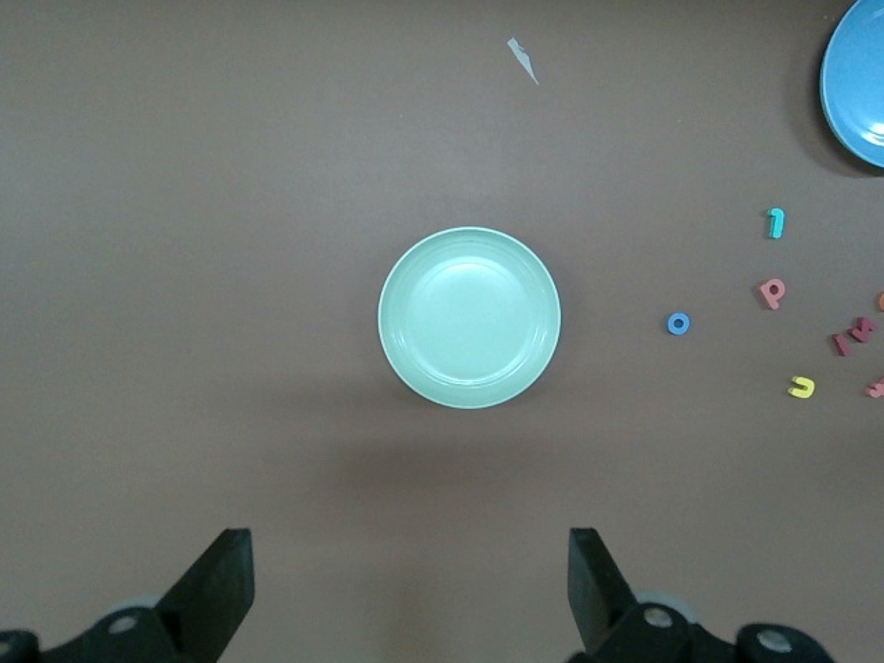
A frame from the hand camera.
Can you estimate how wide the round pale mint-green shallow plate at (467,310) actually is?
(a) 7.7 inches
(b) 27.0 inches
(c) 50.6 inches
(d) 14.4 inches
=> a
